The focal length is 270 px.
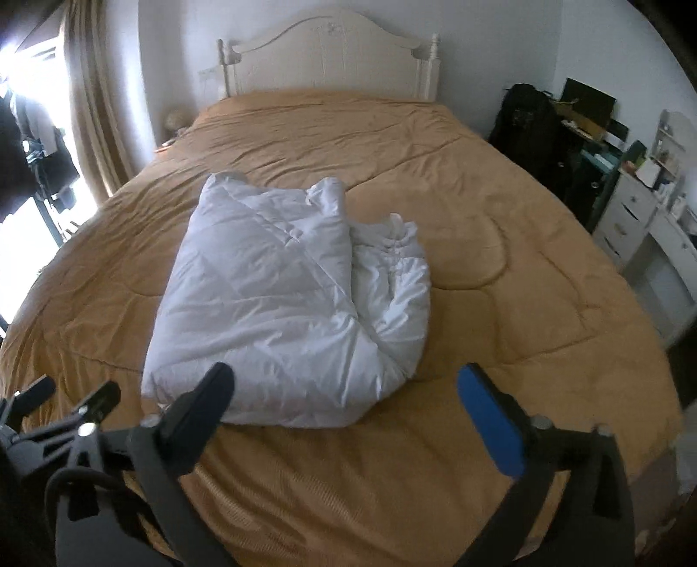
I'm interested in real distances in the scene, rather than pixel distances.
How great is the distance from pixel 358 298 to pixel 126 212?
0.573m

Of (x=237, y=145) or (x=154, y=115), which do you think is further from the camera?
(x=154, y=115)

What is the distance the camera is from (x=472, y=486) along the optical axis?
178 millimetres

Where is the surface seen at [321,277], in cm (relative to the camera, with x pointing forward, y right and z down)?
(25.7, -2.3, -1.1)

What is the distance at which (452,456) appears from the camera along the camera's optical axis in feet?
0.666

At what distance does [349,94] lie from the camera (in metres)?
1.173

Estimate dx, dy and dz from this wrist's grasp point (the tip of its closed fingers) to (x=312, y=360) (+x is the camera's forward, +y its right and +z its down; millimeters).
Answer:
(65, -25, 17)

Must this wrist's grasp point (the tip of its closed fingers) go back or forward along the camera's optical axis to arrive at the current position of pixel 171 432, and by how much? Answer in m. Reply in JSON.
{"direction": "back", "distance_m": 0.071}

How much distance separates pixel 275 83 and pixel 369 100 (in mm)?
624

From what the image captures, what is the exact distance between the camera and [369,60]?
3.638 feet

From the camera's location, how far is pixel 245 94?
124.9 cm

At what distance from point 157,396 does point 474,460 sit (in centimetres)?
29.6

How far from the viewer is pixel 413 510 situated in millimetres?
170

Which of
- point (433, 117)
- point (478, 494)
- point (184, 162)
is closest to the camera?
point (478, 494)

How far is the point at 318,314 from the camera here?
0.228 meters

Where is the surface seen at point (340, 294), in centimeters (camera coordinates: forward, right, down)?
(24.0, -0.4, 0.5)

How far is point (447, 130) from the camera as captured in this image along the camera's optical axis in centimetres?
74.3

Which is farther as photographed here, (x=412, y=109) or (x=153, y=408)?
(x=412, y=109)

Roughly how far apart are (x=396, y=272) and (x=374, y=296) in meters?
0.034

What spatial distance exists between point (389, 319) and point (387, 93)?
62.71 inches

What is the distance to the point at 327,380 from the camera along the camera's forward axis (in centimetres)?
18.0

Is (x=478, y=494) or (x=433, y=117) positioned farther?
(x=433, y=117)

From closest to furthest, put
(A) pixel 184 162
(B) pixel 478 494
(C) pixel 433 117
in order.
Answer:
(B) pixel 478 494 → (A) pixel 184 162 → (C) pixel 433 117

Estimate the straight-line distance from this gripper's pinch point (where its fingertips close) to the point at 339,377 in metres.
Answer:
0.058

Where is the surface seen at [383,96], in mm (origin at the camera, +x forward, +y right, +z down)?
(1217, 216, -1093)

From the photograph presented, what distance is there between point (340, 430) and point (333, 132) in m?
0.751

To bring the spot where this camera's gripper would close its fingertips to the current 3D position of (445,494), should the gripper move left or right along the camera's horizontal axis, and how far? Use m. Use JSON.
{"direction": "right", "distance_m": 0.091}
